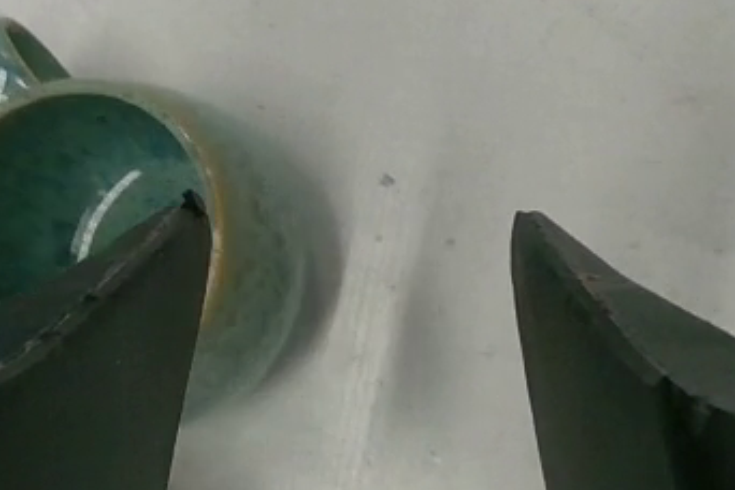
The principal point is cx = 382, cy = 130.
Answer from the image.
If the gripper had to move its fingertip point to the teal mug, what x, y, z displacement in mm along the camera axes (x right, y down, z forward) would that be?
(-97, -7, 122)
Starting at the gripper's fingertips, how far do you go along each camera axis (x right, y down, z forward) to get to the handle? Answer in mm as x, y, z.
(-111, -38, 109)
